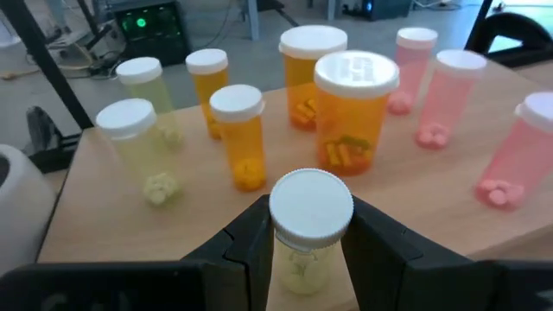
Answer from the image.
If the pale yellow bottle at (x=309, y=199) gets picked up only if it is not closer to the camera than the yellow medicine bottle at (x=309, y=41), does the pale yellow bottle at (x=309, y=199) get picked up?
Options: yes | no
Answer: no
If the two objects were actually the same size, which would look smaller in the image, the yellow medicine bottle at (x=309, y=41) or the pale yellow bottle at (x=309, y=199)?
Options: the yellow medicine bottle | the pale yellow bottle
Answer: the yellow medicine bottle
